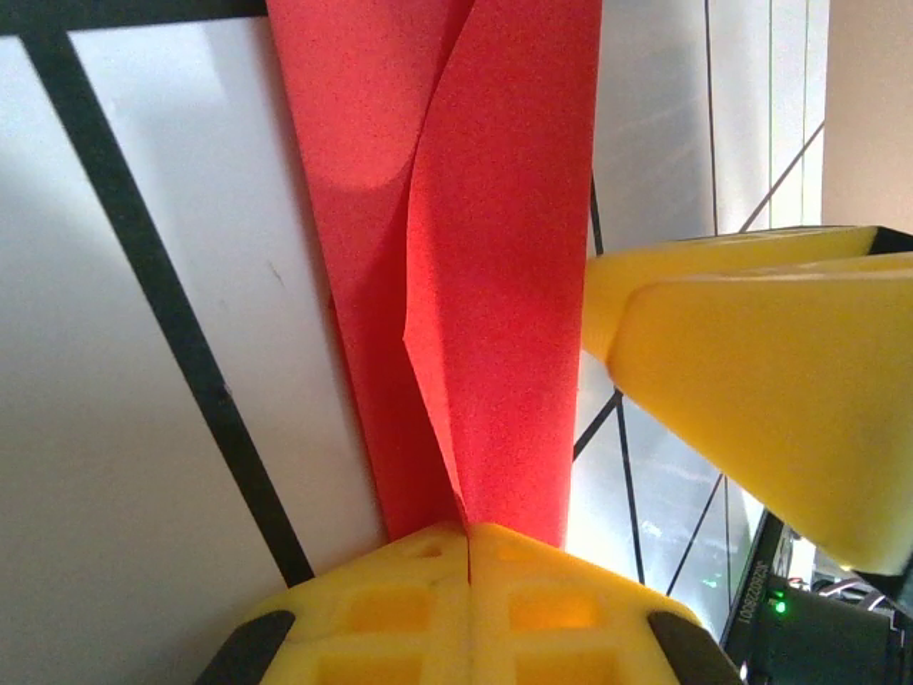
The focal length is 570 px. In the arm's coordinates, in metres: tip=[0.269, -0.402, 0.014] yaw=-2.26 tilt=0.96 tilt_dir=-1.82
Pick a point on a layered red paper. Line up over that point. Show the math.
Layered red paper: pixel (442, 114)
Spot straight below the gripper: (430, 539)
Offset right in the image ≈ -0.004 m
Offset up in the image ≈ 0.069 m
Image right, in the arm's axes = (cos(yaw), sin(yaw)) = (cos(-2.26), sin(-2.26)) = (-0.636, -0.772)
Image up, in the arm's axes = (-sin(yaw), cos(yaw)) = (0.772, -0.636)
Move = offset right · image right + offset up · image up = -0.004 · (-0.636, -0.772) + 0.069 · (0.772, -0.636) = (0.056, -0.041) m
Goal = tip + move = (0.269, -0.402) + (0.056, -0.041) = (0.325, -0.443) m
Distance to move = √(0.056² + (-0.041)²) = 0.069 m
Already lined up (within 0.02 m)? 0.069 ≥ 0.02, so no
